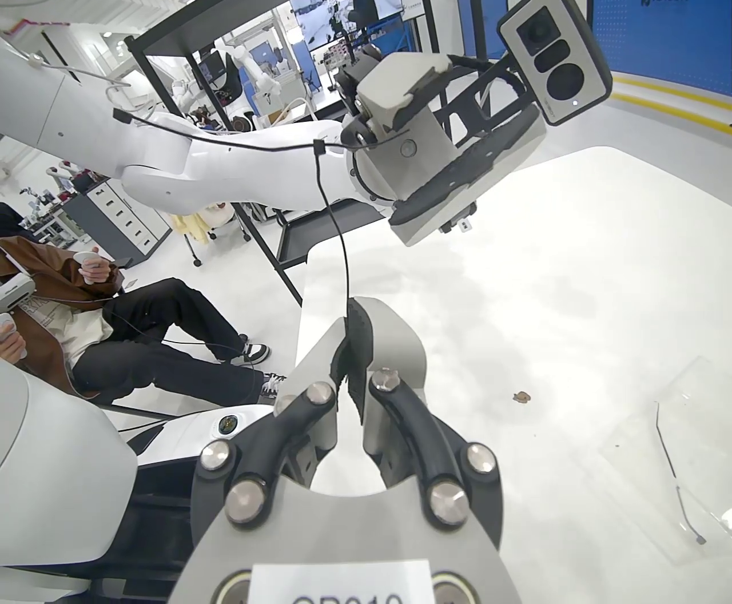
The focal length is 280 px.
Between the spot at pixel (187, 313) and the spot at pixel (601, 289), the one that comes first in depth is the spot at pixel (601, 289).
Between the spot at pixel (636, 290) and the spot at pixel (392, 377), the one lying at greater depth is the spot at pixel (636, 290).
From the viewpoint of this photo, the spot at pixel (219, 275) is 1941 mm away.
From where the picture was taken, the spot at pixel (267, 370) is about 1214 mm away.
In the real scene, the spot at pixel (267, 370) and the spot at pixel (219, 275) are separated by 1044 mm, point to point.
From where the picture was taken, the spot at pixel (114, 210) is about 2530 mm away.
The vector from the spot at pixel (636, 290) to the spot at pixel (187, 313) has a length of 1183 mm.
